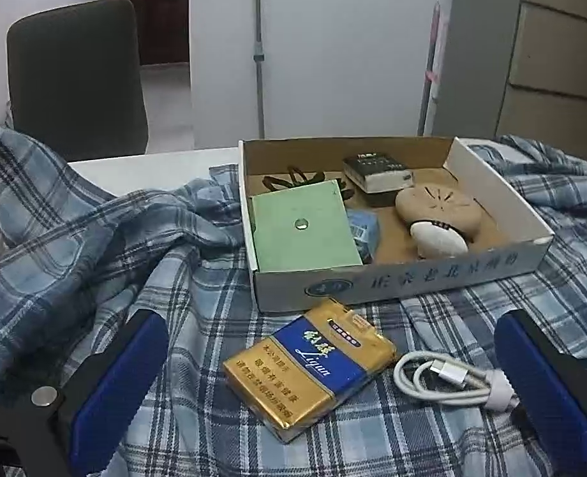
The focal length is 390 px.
the spot at [452, 207] vs the spot at [430, 389] depth delta ... 12.1 centimeters
the spot at [198, 199] vs the spot at [150, 453] depth delta ... 16.3 centimeters
the spot at [274, 6] vs the spot at [404, 310] depth delta ... 91.4 centimeters
